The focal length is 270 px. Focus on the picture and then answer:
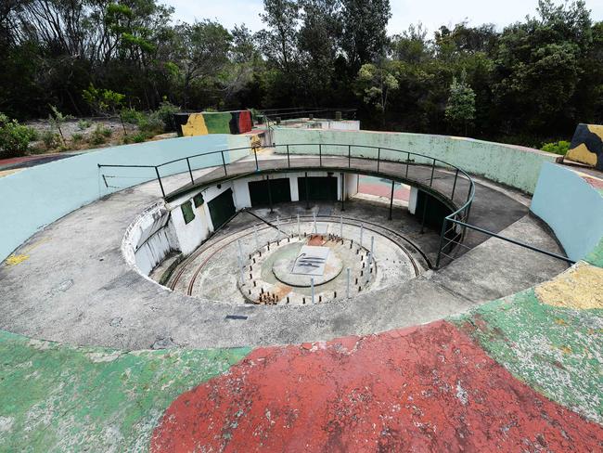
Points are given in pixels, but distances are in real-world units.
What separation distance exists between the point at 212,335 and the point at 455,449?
3.09 m

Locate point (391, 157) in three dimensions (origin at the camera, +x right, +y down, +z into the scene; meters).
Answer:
(4.89, -3.73, 14.43)

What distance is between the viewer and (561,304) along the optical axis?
2.98 metres

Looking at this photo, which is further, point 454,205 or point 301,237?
point 301,237

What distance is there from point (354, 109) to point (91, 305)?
32.1m

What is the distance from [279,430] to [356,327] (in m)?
2.03

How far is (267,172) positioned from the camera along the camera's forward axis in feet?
44.3

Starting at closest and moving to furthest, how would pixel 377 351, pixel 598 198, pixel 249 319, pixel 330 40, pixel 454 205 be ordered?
pixel 377 351
pixel 249 319
pixel 598 198
pixel 454 205
pixel 330 40

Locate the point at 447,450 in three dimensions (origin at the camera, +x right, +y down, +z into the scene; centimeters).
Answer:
(98, 151, 179)

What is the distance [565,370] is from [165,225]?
1145 cm

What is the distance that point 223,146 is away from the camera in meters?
15.0

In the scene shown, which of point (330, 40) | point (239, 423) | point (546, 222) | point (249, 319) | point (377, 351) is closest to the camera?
point (239, 423)

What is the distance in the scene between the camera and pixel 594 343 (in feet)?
8.24

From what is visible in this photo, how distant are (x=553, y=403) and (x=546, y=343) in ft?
2.32

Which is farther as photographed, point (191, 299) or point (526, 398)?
point (191, 299)

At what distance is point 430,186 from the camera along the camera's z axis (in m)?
10.7

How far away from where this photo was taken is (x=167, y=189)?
455 inches

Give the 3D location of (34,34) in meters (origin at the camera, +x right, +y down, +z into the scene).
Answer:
(-22.69, -16.30, 22.72)

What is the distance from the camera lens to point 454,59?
28484 millimetres

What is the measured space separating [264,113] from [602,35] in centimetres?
2783

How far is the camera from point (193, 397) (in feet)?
7.38

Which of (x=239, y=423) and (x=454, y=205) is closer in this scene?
(x=239, y=423)

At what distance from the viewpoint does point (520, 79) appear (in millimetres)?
19547
